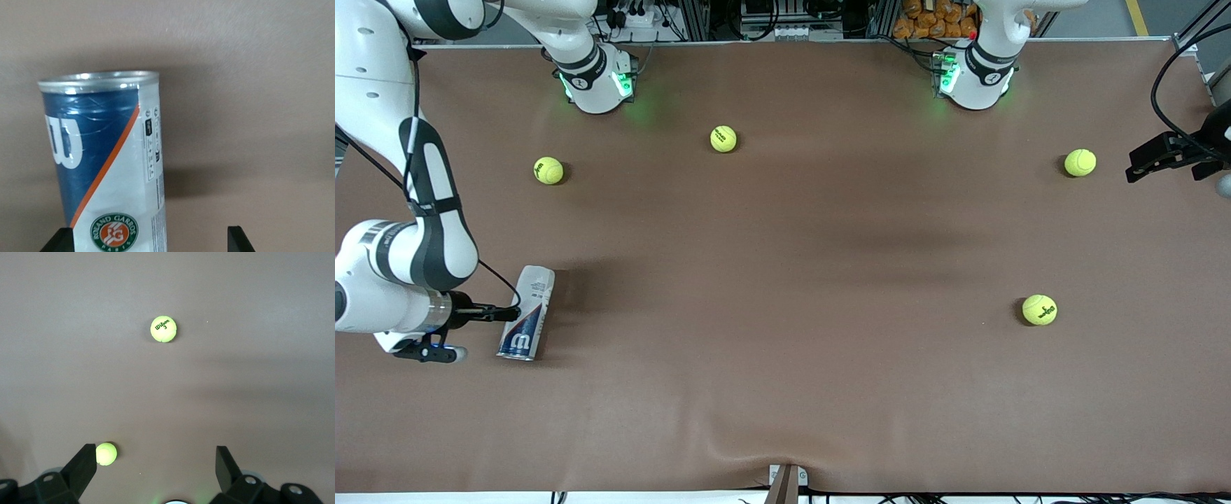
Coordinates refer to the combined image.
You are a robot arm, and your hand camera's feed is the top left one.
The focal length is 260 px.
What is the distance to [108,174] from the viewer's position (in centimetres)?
15.4

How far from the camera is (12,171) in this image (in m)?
0.23

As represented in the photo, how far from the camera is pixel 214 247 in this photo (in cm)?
24.9

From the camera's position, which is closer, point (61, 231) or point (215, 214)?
point (61, 231)

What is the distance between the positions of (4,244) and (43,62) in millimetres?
186

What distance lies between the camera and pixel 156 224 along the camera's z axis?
18.0 centimetres

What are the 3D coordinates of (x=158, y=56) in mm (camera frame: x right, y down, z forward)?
(-7, -54, 204)

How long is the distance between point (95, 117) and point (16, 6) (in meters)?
0.12

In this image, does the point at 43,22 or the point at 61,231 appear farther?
the point at 43,22

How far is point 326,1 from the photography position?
7.49 inches

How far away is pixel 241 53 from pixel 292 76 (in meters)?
0.04

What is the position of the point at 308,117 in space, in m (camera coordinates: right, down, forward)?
(0.115, -0.007, 0.213)

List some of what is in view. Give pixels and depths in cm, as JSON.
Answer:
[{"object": "can", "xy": [116, 195], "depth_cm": 15.8}]

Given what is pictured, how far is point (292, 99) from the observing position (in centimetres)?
21.0

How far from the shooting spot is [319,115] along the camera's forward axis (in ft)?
0.70

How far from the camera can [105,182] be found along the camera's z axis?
15.5 centimetres

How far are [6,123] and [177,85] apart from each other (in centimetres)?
14.8

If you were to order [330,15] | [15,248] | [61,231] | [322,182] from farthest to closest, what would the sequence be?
[15,248]
[322,182]
[330,15]
[61,231]
